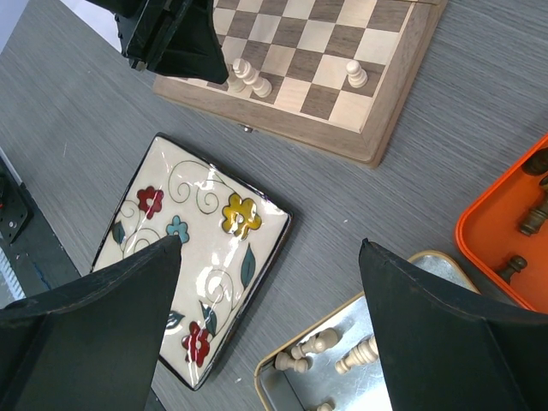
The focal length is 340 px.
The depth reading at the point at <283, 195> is 342 millimeters.
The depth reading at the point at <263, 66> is 344 millimeters.
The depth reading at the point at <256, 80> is 311 millimeters.
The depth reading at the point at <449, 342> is 74 millimeters.
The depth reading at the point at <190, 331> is 354 millimeters.
